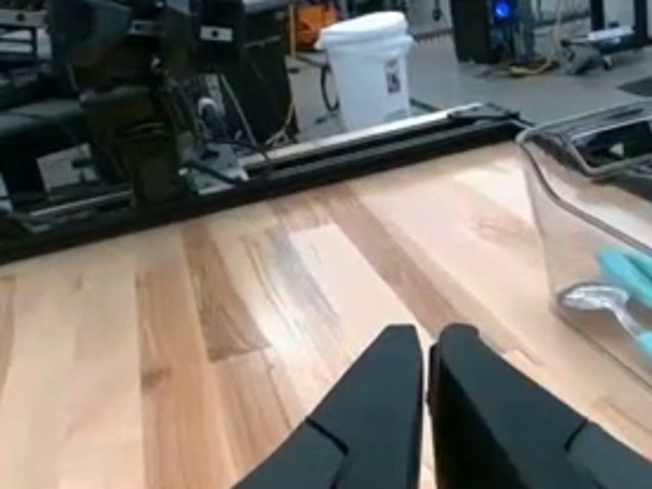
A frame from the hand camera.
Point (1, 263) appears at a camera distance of 72.4 centimetres.
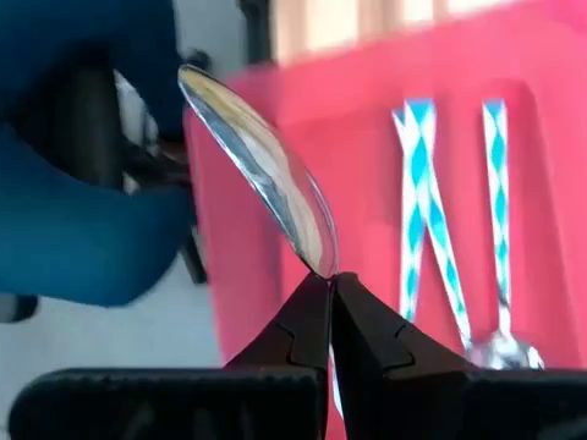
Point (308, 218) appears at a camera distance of 10.2 centimetres.
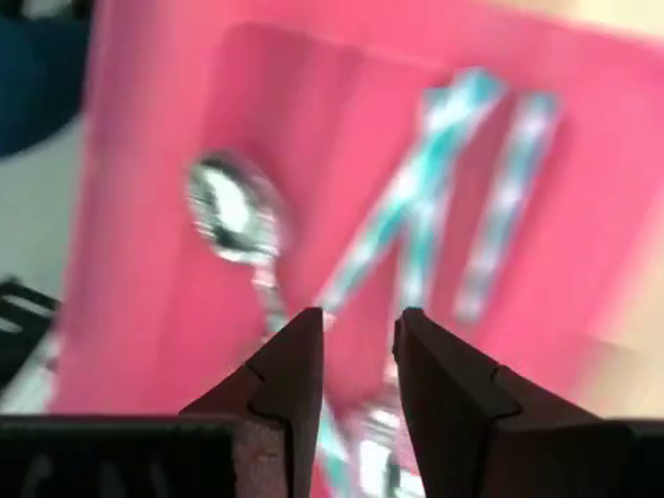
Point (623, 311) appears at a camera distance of 19.8 centimetres.
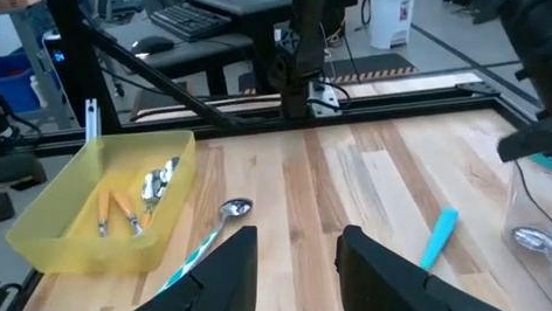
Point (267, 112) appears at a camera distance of 78.3 centimetres.
